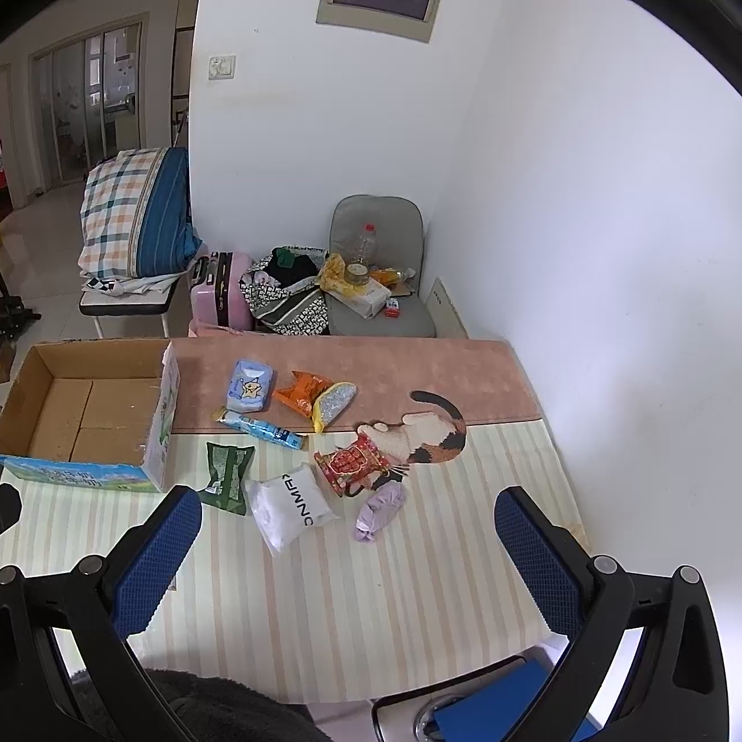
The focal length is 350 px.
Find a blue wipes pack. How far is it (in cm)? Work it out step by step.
Position in the image: (248, 385)
Opposite edges: (228, 383), (270, 393)
Apparent size = √((270 − 228)² + (393 − 383)²) = 43 px
Real size ≈ 8.4 cm
Distance = focal length × real size / apparent size = 350 × 8.4 / 43 = 68.4 cm
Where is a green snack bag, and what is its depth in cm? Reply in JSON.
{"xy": [226, 476], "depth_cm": 52.1}
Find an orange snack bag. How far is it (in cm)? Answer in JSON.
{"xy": [302, 393], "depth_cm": 65.3}
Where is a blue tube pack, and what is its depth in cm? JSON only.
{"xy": [265, 428], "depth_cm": 61.1}
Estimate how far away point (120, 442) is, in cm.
55.3
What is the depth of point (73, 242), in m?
2.124
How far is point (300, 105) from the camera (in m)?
0.945
